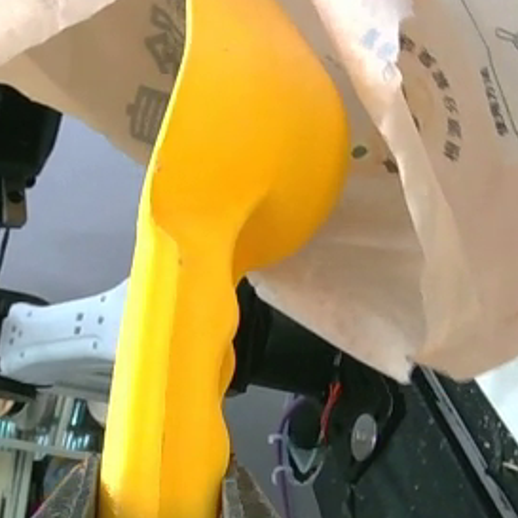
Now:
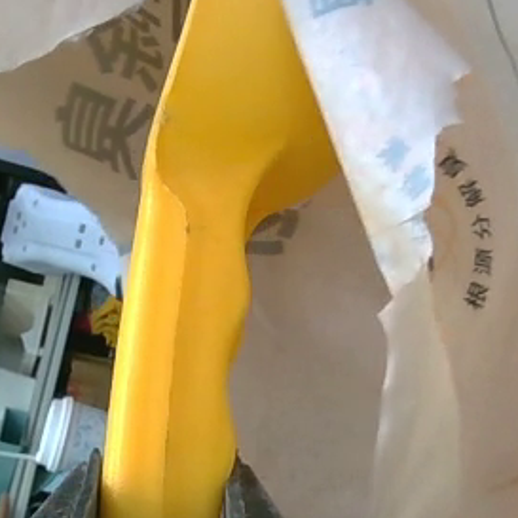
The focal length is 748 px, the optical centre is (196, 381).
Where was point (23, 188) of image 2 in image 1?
[15, 306]
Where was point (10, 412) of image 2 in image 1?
out of view
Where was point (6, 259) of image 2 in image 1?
[2, 369]
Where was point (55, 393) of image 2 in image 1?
out of view
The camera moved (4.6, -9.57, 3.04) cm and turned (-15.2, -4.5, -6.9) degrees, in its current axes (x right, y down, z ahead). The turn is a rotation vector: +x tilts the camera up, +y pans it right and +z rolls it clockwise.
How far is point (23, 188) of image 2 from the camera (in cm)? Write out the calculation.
Match in image 1: (15, 306)
Lens distortion: small
Corrected for the turn = (15, 306) rotated by (15.2, 4.5, 6.9) degrees = (89, 79)
Parallax in y = 79 - 188 = -109 px
Pixels from centre = 79 - 381 = -302 px
Depth = (focal length × move down - pixels from centre × move ahead) / parallax = (748 × (-9.57) - (-302) × 3.04) / (-109) = (-7158.36 - (-918.08)) / (-109) = -6240.28 / (-109) = 57.3 cm
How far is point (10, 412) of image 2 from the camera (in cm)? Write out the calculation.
Match in image 1: out of view, so can't triangulate
Estimated depth ≈ 231.4 cm
